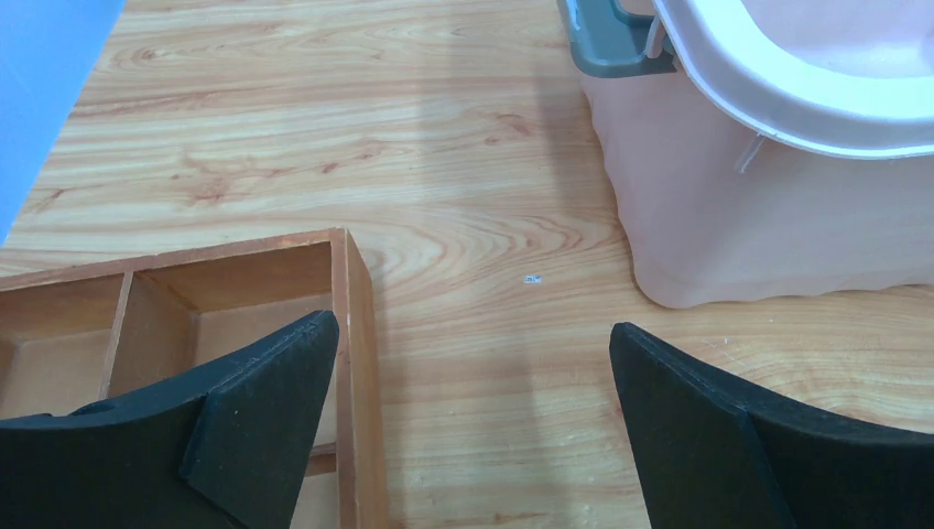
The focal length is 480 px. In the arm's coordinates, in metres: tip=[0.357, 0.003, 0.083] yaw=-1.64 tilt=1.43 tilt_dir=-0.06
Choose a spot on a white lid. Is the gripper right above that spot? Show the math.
White lid: at (818, 74)
Going straight down, the gripper lands at: (483, 397)
Error right in the picture: about 0.072 m
Error up in the picture: about 0.019 m
Picture right, in the arm's axes = (cos(yaw), sin(yaw)) = (cos(-1.64), sin(-1.64)) = (-0.069, -0.998)
Picture up, in the arm's axes = (-sin(yaw), cos(yaw)) = (0.998, -0.069)
Move = error right * picture right + error up * picture up = 0.072 * (-0.069, -0.998) + 0.019 * (0.998, -0.069) = (0.014, -0.073) m
Target = tip + move = (0.357, 0.003) + (0.014, -0.073) = (0.371, -0.070) m
Distance to move = sqrt(0.014^2 + (-0.073)^2) = 0.074 m
Lined up (within 0.02 m)? 0.074 >= 0.02, so no
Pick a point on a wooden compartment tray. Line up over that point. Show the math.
Wooden compartment tray: at (131, 341)
Going straight down, the gripper lands at: (483, 397)
Error right in the picture: about -0.136 m
Error up in the picture: about 0.008 m
Picture right, in the arm's axes = (cos(yaw), sin(yaw)) = (cos(-1.64), sin(-1.64)) = (-0.069, -0.998)
Picture up, in the arm's axes = (-sin(yaw), cos(yaw)) = (0.998, -0.069)
Move = error right * picture right + error up * picture up = -0.136 * (-0.069, -0.998) + 0.008 * (0.998, -0.069) = (0.017, 0.135) m
Target = tip + move = (0.357, 0.003) + (0.017, 0.135) = (0.374, 0.138) m
Distance to move = sqrt(0.017^2 + 0.135^2) = 0.136 m
Lined up already (within 0.02 m)? 0.136 >= 0.02, so no
